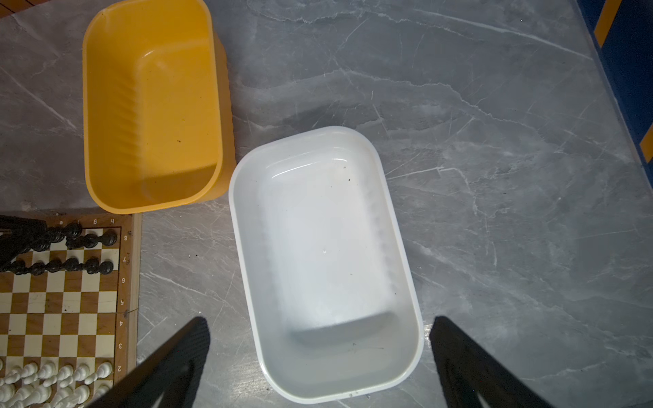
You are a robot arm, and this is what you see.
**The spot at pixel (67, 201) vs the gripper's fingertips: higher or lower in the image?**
Higher

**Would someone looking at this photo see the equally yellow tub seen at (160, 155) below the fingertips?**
No

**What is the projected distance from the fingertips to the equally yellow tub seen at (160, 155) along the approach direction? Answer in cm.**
25.5 cm

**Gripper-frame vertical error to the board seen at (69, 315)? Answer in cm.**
17.7 cm down

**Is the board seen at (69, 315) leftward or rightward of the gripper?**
Left

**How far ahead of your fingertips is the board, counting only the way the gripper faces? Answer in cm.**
14.3 cm

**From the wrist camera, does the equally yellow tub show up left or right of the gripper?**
Left

